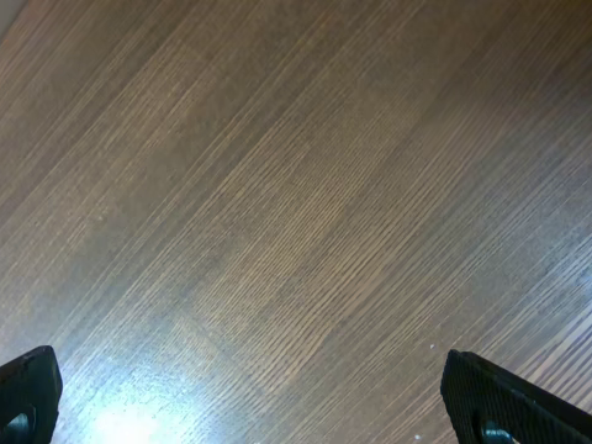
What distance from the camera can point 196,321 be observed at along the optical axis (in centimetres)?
31.6

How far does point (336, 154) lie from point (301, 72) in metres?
0.071

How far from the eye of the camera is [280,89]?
31.5 centimetres

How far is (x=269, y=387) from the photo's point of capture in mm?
309

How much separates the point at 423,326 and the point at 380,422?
78mm

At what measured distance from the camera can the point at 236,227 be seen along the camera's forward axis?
0.315 metres

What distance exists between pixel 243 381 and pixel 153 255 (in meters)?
0.124

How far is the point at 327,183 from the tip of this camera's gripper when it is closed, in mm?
227

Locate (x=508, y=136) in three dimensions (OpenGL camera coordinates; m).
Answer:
(0.151, 0.061, -0.299)

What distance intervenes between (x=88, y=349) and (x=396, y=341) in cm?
25.1

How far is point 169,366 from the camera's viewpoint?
317 mm

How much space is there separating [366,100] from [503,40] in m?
0.105

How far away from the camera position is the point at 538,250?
0.294 metres

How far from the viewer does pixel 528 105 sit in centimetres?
29.8

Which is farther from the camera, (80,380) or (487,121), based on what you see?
(80,380)

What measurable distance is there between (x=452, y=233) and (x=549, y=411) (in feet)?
0.798

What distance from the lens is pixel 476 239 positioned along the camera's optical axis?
29.8 centimetres

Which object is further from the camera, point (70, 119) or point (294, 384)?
point (70, 119)

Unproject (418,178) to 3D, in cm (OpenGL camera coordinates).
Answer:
(9.0, 3.2, -30.3)

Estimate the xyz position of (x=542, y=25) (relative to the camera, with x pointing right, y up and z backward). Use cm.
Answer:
(17.5, 14.1, -29.9)

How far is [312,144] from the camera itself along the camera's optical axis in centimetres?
31.1

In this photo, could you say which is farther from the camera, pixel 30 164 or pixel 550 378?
pixel 30 164

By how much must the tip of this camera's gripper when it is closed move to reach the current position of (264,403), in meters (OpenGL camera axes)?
(-0.016, -0.106, -0.214)

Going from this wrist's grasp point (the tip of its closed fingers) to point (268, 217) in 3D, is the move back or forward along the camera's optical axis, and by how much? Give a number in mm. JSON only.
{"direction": "forward", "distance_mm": 218}

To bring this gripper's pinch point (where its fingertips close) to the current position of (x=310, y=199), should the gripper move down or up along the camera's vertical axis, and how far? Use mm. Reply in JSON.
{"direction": "up", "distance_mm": 52}
